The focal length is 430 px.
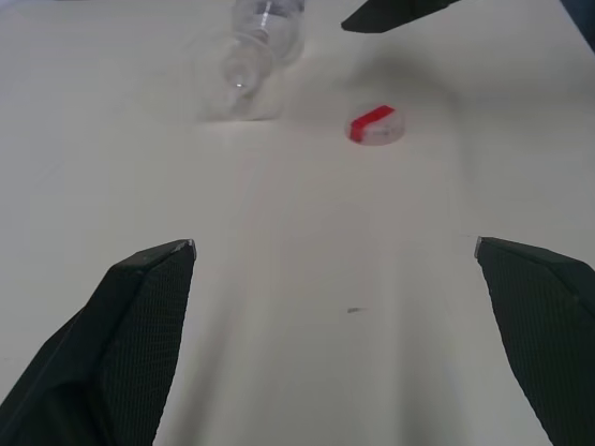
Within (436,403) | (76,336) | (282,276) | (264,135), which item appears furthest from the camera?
(264,135)

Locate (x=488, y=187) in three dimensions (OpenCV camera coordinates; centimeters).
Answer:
(11.3, -2.1, 24.5)

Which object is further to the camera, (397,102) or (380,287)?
(397,102)

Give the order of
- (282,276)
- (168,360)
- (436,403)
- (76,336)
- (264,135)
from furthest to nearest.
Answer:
(264,135), (282,276), (436,403), (168,360), (76,336)

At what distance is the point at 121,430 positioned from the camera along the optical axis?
0.06m

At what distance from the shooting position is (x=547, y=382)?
75 millimetres

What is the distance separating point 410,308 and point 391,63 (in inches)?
10.06

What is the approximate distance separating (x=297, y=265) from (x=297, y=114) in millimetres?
150

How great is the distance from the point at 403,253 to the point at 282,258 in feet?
0.20

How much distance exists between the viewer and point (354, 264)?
21.4 cm

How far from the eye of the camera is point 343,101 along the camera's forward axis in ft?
1.08

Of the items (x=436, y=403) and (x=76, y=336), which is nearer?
(x=76, y=336)

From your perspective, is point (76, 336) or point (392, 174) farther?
point (392, 174)

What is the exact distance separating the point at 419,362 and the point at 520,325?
3.81 inches

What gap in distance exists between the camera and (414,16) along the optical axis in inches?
10.34

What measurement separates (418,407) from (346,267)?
0.07m

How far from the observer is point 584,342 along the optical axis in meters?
0.07

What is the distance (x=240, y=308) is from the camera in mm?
201

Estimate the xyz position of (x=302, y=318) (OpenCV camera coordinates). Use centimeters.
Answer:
(0.3, 4.4, 19.4)

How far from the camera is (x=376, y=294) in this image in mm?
199

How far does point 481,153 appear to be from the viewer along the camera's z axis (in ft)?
0.88

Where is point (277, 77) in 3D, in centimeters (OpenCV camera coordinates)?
(-1.7, -12.8, 36.7)
